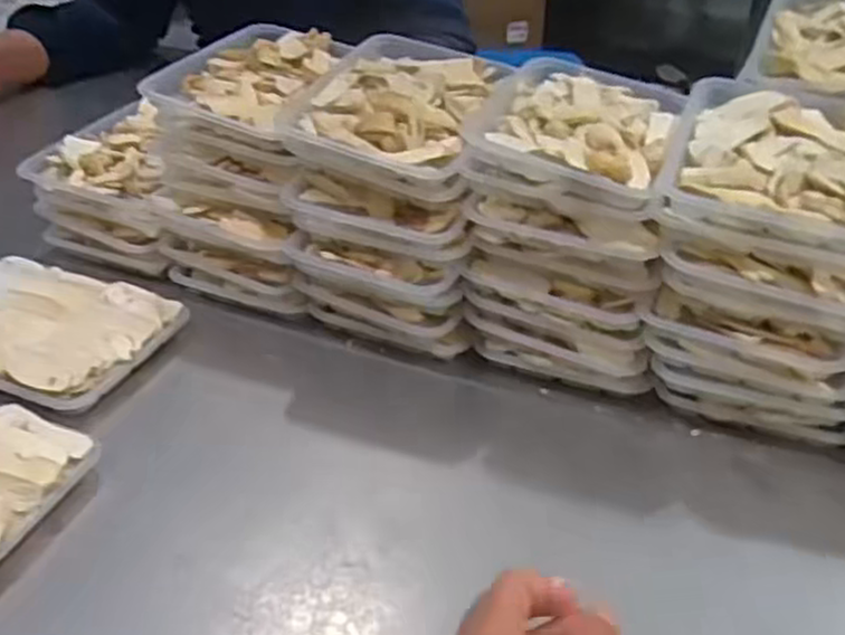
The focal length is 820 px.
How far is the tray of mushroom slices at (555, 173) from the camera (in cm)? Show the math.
Edges: (464, 143), (652, 182)
Physical size ≈ 13.9 cm
Size in pixels = sqrt((652 - 464)^2 + (182 - 143)^2) = 192 px
Distance = focal length * physical size / size in pixels = 820 * 13.9 / 192 = 59.4 cm
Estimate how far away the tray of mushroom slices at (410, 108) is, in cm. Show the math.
Edges: (282, 114), (458, 162)
Physical size ≈ 13.9 cm
Size in pixels = sqrt((458 - 282)^2 + (162 - 114)^2) = 182 px
Distance = focal length * physical size / size in pixels = 820 * 13.9 / 182 = 62.6 cm
